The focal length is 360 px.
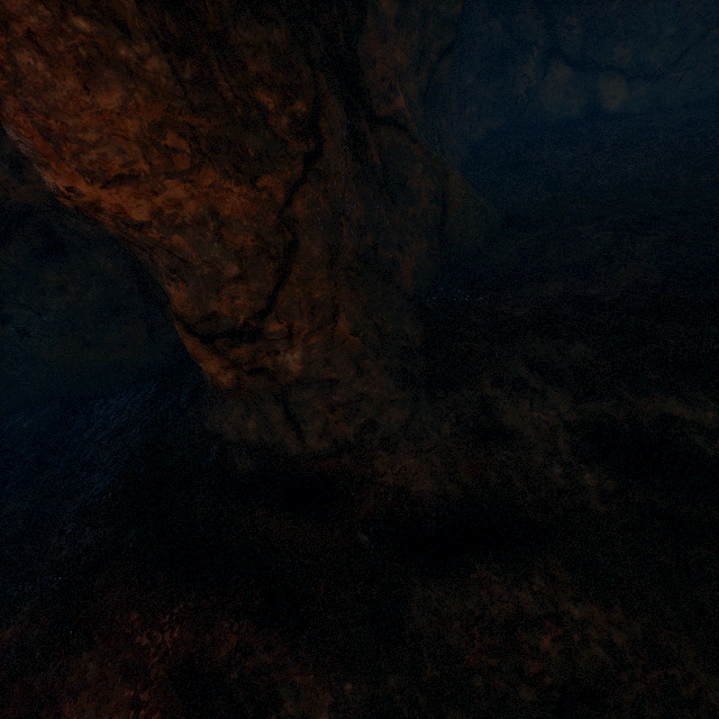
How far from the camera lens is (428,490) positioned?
258cm

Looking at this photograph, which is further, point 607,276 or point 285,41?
point 607,276

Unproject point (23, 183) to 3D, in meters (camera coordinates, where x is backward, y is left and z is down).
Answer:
(-3.69, 3.45, -1.81)

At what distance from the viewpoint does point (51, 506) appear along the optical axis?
3578 millimetres

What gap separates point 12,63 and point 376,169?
3153 millimetres

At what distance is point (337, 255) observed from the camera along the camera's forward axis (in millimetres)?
3283

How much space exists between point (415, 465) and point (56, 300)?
16.0ft

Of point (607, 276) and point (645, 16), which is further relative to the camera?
point (645, 16)

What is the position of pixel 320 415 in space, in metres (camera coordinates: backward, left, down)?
(-2.98, 0.32, 0.46)

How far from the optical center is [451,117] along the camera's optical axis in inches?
282

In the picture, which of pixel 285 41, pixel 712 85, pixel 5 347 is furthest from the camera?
pixel 712 85

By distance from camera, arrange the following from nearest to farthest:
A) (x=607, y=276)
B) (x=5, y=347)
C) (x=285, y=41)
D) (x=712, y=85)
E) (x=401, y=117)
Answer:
(x=285, y=41)
(x=607, y=276)
(x=401, y=117)
(x=5, y=347)
(x=712, y=85)

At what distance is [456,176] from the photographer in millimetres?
4930

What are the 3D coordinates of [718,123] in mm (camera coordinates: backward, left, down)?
(-5668, -5659, -3728)

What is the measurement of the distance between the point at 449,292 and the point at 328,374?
2160 millimetres

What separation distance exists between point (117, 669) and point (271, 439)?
1.74 metres

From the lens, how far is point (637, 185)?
490cm

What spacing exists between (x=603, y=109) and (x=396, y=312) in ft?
26.5

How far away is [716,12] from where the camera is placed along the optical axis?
20.5 ft

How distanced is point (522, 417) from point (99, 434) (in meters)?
4.74

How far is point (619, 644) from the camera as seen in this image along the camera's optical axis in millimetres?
1758

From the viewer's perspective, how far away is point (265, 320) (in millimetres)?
2611

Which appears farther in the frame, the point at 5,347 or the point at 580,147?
the point at 580,147
